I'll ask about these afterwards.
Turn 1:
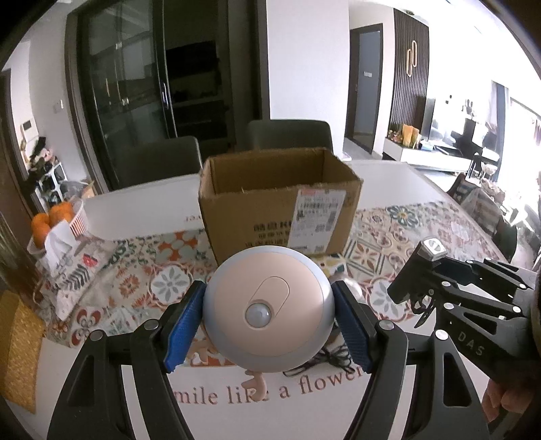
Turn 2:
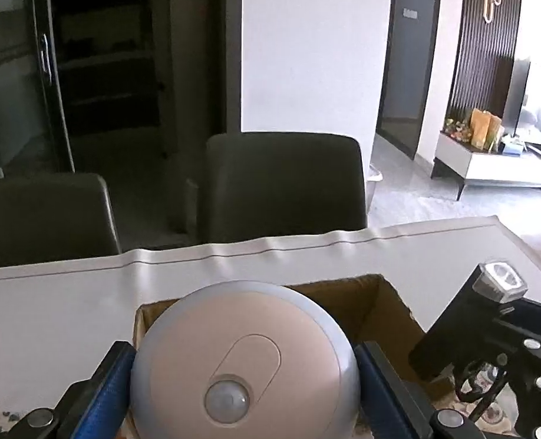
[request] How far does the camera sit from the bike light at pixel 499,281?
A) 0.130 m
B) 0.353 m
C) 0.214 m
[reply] A
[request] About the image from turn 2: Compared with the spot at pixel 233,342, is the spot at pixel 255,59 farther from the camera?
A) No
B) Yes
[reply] B
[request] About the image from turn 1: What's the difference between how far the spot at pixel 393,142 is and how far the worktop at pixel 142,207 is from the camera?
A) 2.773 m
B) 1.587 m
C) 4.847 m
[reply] B
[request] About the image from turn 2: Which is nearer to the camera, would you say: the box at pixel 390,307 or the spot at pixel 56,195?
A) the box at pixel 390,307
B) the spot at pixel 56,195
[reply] A
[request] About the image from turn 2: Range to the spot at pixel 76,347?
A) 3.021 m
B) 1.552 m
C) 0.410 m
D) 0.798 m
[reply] C
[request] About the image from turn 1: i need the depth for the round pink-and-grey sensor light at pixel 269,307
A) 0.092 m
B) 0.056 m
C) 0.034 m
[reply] A
